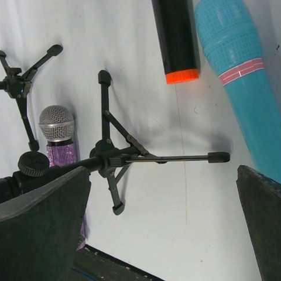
Input: Fingers closer to the cyan mic at <257, 105> or the black mic at <175, 35>?
Output: The cyan mic is the nearer one.
